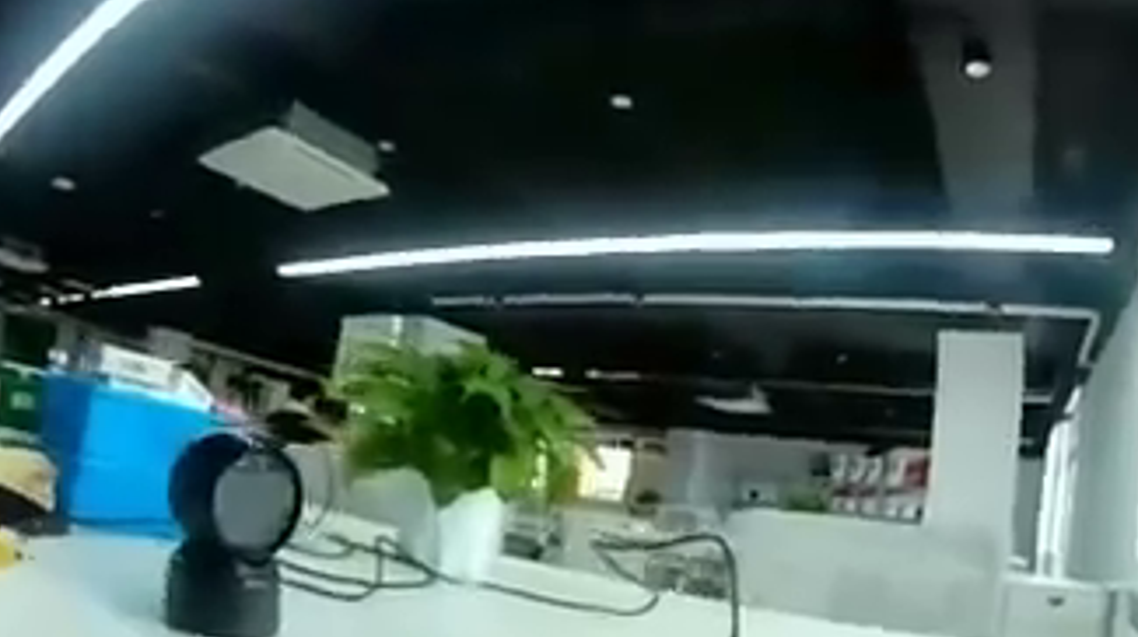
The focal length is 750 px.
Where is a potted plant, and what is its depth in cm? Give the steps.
Pixel: (456, 418)
Endpoints: (368, 350), (511, 499)
Size in pixels = √((511 − 368)² + (499 − 350)²) = 207 px
True size ≈ 27.1 cm
Distance from the camera = focal length × true size ÷ size in pixels = 750 × 27.1 ÷ 207 = 98.2 cm
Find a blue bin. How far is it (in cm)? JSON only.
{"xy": [117, 442], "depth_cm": 65.0}
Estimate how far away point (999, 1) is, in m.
2.12
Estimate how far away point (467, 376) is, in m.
0.94
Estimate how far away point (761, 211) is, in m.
4.02
